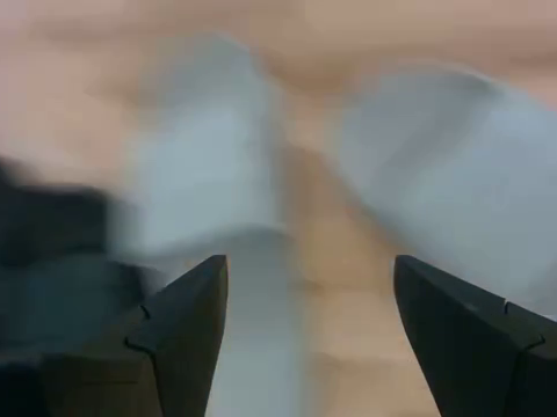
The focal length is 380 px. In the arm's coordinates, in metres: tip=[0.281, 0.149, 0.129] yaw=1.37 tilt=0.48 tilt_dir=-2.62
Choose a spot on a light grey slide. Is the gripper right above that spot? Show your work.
Light grey slide: pixel (507, 197)
Going straight down, the gripper lands at: (372, 236)
Offset right in the picture: about 0.078 m
Offset up in the picture: about 0.024 m
Picture right, in the arm's axes = (cos(yaw), sin(yaw)) = (cos(1.37), sin(1.37)) = (0.199, 0.980)
Picture up, in the arm's axes = (-sin(yaw), cos(yaw)) = (-0.980, 0.199)
Move = offset right * picture right + offset up * picture up = 0.078 * (0.199, 0.980) + 0.024 * (-0.980, 0.199) = (-0.008, 0.081) m
Goal = tip + move = (0.281, 0.149) + (-0.008, 0.081) = (0.273, 0.230) m
Length of the move = sqrt((-0.008)^2 + 0.081^2) = 0.081 m
Lined up (within 0.02 m)? 0.081 >= 0.02, so no
